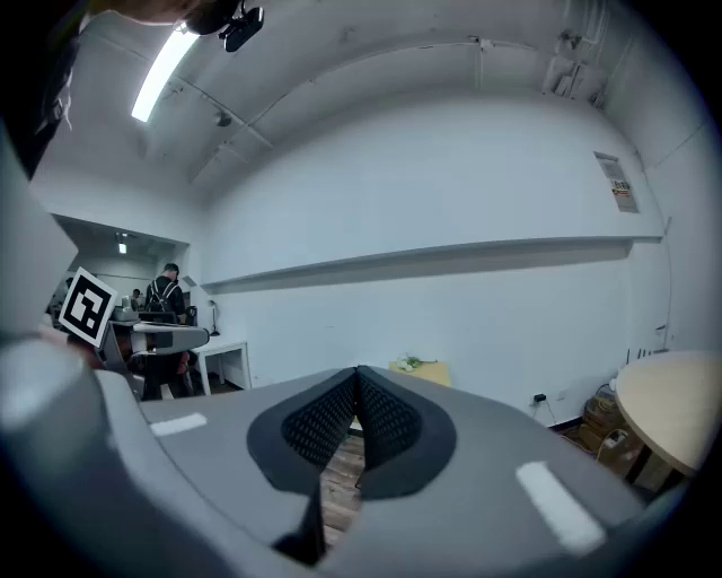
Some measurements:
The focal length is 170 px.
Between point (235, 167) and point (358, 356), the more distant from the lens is point (235, 167).
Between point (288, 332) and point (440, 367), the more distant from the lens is point (288, 332).
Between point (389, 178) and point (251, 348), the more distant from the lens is point (251, 348).
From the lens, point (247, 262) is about 1.5 meters away.
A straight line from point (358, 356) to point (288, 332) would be 0.7 meters long.
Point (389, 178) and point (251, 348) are 2.1 meters apart.
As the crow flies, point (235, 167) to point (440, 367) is 3.2 meters.
